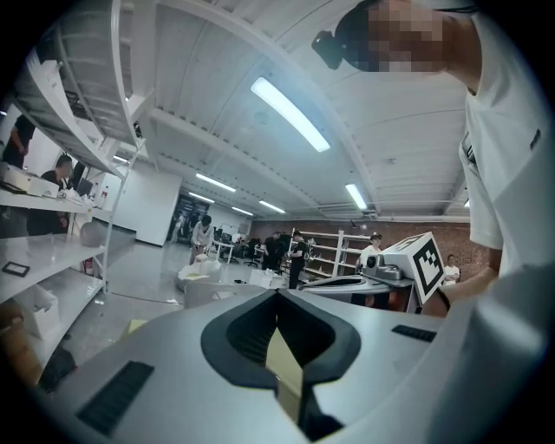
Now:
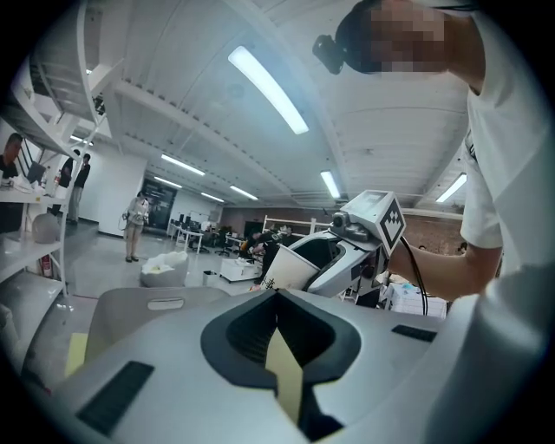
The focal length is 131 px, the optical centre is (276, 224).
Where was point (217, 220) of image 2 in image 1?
[246, 232]
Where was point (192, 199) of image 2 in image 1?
[224, 212]
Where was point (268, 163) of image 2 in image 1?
[294, 178]
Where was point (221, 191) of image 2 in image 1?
[251, 205]
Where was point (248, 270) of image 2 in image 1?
[276, 281]
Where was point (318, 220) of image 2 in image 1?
[346, 232]
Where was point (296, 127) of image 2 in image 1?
[318, 146]
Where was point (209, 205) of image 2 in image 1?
[239, 218]
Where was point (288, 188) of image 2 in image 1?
[314, 201]
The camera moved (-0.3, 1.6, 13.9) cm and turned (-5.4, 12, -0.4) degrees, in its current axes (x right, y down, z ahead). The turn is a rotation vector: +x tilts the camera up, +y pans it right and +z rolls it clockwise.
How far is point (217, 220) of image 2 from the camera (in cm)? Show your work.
Same point in image 1: (246, 232)
Lens distortion: small
Without the rotation = (246, 232) rotated by (5.4, -12, 0.4) degrees = (215, 219)
Parallax in x = 215 − 217 = -2 px, too small to triangulate
Estimated depth ≈ 555.5 cm
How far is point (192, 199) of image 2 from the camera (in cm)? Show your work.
Same point in image 1: (224, 212)
Lens distortion: too large to triangulate
Estimated depth ≈ 519.4 cm
